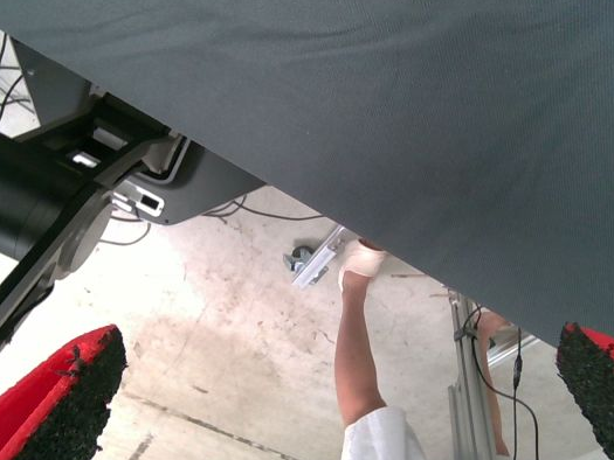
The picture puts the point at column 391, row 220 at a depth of 0.250m.
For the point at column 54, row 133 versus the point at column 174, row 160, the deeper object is the point at column 174, row 160.
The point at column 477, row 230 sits 0.246m from the camera.
